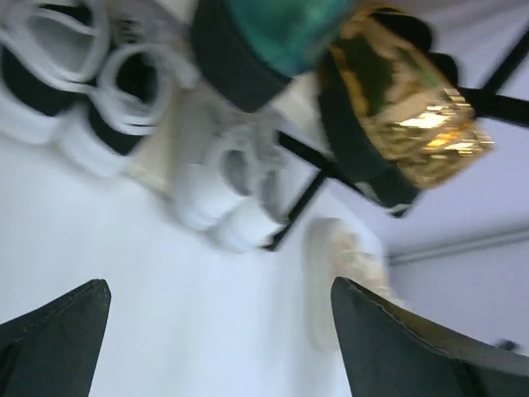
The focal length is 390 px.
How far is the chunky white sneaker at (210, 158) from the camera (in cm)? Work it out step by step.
Real size ≈ 9.9 cm
Edge pixels: (178, 156), (257, 162)
Size in the image = √((257 - 178)² + (162 - 156)²) = 79 px
Depth = focal length · real size / size in the image = 390 · 9.9 / 79 = 48.9 cm
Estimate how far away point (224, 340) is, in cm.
51.8
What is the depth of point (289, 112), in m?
0.351
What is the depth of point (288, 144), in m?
0.602
